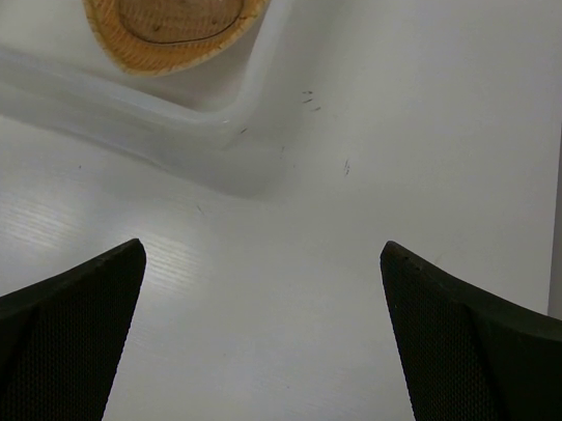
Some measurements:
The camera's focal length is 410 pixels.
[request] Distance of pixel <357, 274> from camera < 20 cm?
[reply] no
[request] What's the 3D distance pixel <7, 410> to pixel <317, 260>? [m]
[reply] 0.341
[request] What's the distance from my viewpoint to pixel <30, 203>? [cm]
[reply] 39.7
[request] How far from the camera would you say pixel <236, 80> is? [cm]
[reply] 45.0
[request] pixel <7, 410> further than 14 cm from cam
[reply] no
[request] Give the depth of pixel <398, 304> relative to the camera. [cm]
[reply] 12.8
